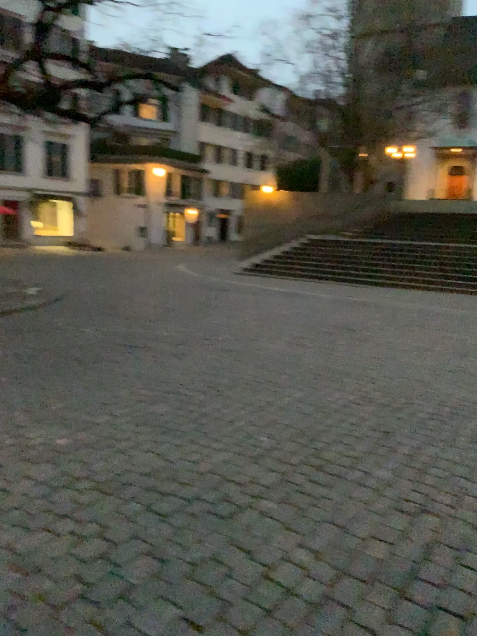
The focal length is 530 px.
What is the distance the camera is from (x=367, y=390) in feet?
15.8

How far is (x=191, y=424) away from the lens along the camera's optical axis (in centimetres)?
382

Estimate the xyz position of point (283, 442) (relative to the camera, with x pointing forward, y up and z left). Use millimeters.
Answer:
(3549, -877, -306)

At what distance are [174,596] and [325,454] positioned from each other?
5.23 ft

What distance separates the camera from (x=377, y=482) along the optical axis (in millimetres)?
2992

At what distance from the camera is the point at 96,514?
8.28 ft

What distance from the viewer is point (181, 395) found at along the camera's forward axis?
451cm

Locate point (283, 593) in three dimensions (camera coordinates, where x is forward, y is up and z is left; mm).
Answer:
(2025, -1079, -174)

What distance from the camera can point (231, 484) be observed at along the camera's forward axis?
290 cm

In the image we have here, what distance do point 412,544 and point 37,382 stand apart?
134 inches

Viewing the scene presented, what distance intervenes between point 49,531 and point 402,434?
2.44 metres

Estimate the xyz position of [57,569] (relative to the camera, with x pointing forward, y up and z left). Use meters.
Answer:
(2.12, -1.03, 0.72)

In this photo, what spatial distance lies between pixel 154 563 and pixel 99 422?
1740 mm

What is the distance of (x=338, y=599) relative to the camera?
6.60 ft

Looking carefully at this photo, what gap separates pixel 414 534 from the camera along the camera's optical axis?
97.3 inches

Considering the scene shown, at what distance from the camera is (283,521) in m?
2.54

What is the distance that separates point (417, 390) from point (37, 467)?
131 inches
